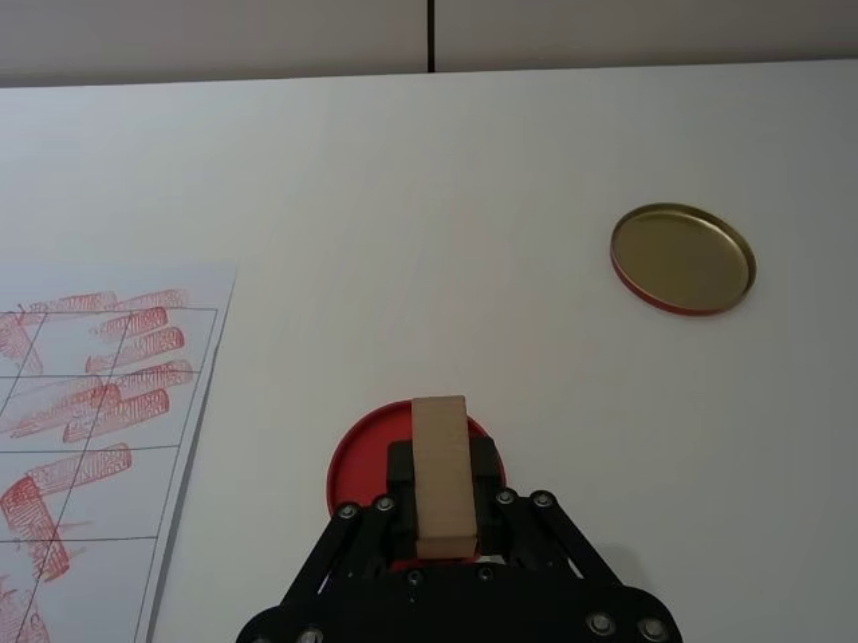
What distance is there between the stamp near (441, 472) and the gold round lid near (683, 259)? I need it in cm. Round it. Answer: approximately 22 cm
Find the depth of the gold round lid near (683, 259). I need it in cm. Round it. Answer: approximately 31 cm
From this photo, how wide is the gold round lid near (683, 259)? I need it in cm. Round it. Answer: approximately 8 cm
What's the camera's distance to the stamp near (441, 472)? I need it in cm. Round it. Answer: approximately 17 cm
